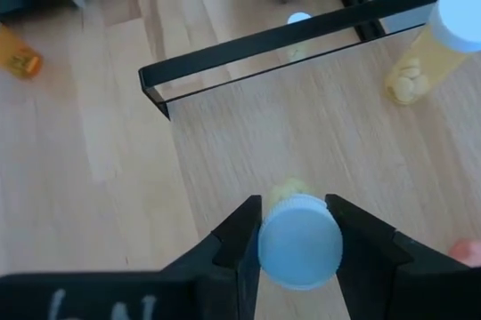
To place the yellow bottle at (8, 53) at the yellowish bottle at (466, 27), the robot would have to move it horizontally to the right in the image.
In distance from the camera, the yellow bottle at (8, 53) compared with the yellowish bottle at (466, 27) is farther.
